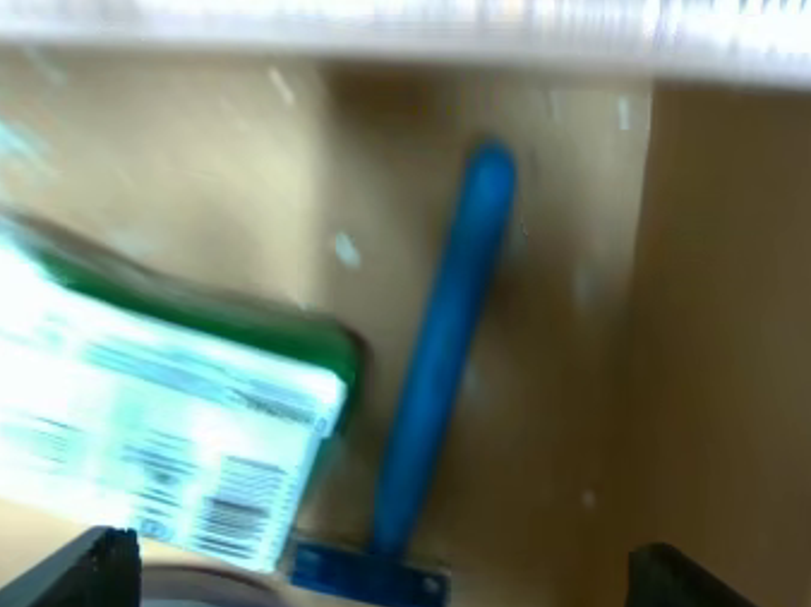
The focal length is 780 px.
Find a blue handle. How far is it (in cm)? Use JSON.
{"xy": [478, 229], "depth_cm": 17.0}
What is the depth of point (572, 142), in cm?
16.9
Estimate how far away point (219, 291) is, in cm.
17.8
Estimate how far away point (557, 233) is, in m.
0.17
